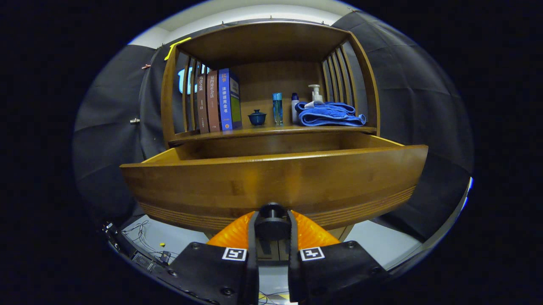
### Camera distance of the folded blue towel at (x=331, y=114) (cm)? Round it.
approx. 31 cm

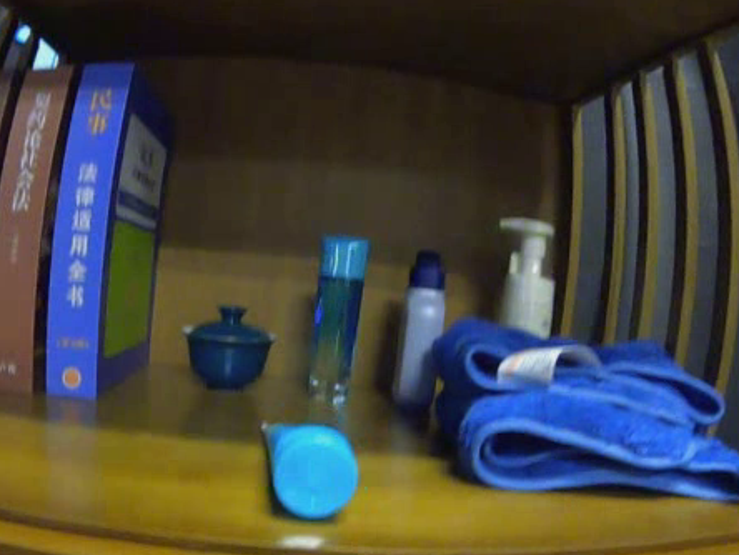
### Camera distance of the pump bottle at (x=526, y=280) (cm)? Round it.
approx. 45 cm

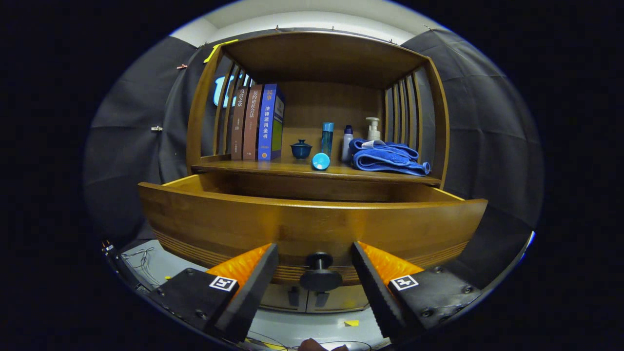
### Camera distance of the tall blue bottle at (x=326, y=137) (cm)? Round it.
approx. 49 cm

